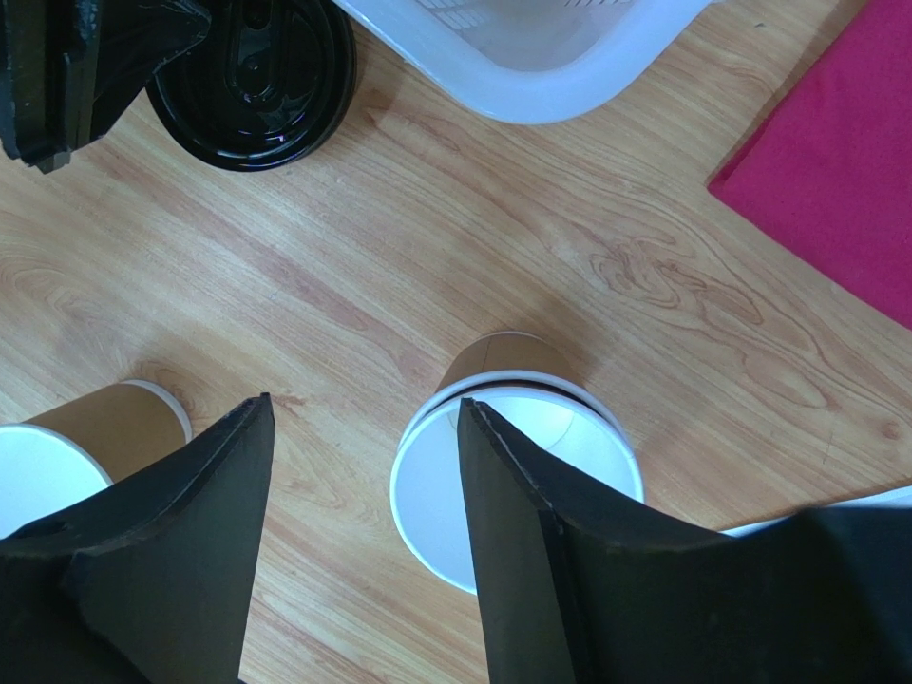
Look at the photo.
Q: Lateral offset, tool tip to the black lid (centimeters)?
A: Left: 5.0 cm
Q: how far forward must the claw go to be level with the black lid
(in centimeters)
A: Approximately 17.5 cm
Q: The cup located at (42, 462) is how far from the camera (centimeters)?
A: Approximately 27.4 cm
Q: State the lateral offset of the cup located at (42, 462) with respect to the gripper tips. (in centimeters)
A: Left: 14.5 cm
